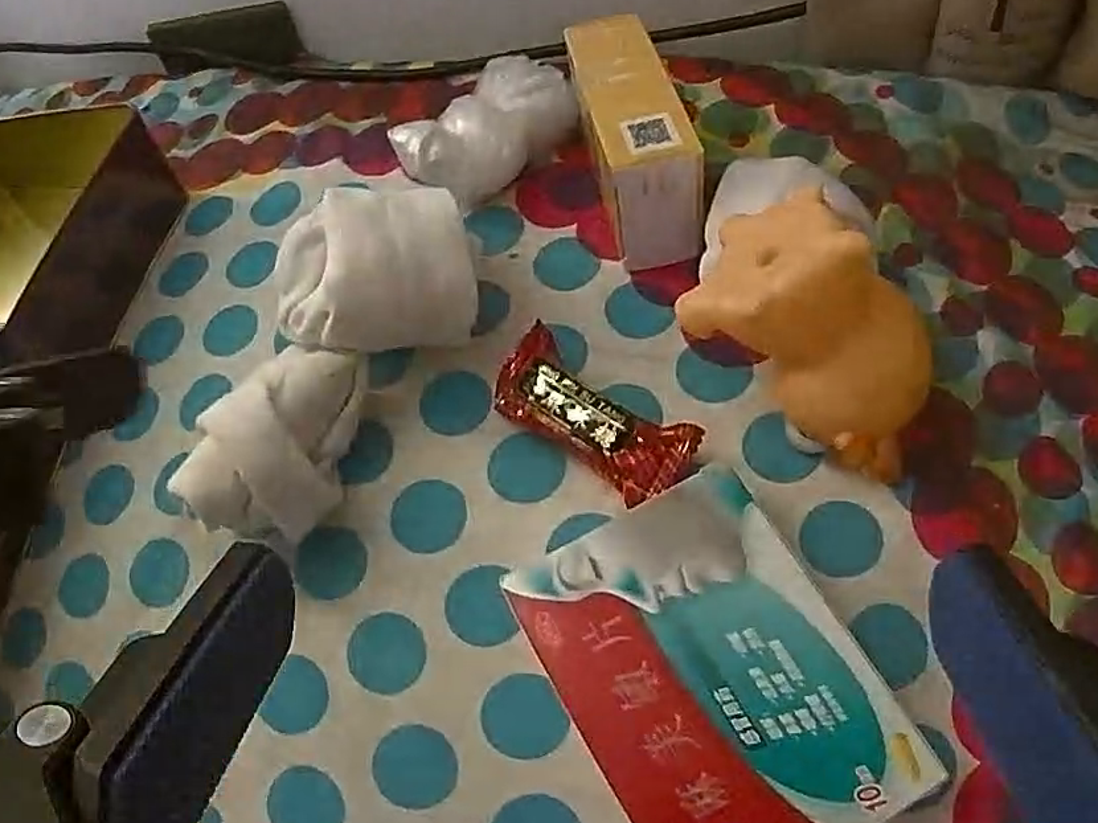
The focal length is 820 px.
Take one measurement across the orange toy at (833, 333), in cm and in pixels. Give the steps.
True size ≈ 7.4 cm
Endpoints: (722, 233), (919, 410)
Size in the image = √((919 - 722)² + (410 - 233)²) = 265 px
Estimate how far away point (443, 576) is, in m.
0.23
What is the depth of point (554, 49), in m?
0.35
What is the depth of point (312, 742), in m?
0.20
